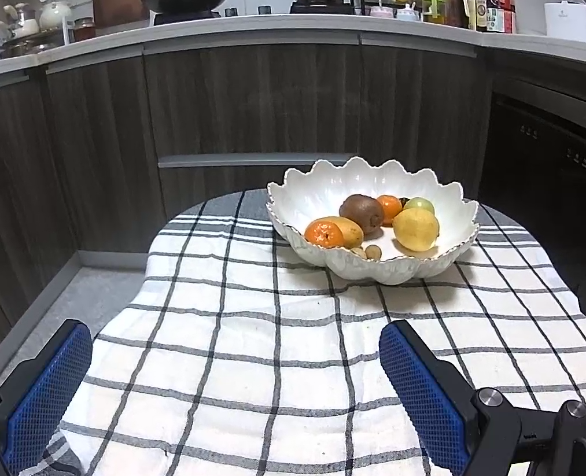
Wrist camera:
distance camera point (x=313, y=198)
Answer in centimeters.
~53.7 centimeters
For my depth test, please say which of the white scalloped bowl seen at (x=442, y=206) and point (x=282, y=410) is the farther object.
The white scalloped bowl seen at (x=442, y=206)
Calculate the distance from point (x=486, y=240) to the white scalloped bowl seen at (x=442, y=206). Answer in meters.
~0.089 meters
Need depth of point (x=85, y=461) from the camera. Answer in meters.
~0.191 meters
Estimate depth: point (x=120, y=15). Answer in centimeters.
~116.6 centimeters
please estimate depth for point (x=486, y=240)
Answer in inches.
~19.2 inches
